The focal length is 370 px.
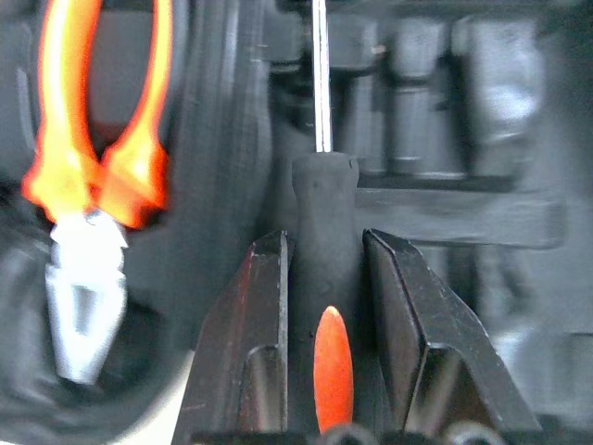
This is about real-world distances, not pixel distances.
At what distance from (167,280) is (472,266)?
0.083 meters

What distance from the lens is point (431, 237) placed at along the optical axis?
105 mm

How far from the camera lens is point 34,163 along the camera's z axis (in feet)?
0.345

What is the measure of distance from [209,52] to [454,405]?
4.00 inches

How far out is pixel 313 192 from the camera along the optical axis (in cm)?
8.7

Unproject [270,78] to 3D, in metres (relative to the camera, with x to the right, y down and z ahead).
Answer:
(-0.008, -0.042, 0.105)

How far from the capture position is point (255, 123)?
10.2 cm

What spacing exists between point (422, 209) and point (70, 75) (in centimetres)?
11.1

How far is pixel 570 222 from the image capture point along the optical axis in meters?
0.100

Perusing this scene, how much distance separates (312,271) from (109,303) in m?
0.058

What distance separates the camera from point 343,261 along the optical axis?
0.083 meters

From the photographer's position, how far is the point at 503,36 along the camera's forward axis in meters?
0.103

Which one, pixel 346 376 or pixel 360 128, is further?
pixel 360 128

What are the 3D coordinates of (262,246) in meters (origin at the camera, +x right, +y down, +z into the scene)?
(-0.008, 0.005, 0.084)

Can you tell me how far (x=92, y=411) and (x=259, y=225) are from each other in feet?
0.219

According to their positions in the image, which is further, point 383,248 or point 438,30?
point 438,30

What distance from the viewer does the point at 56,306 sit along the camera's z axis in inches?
3.95

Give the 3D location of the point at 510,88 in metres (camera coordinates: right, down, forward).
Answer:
(0.060, -0.038, 0.103)

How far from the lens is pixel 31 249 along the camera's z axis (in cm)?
10.4

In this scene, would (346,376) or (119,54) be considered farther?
(119,54)

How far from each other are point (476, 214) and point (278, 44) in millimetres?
75
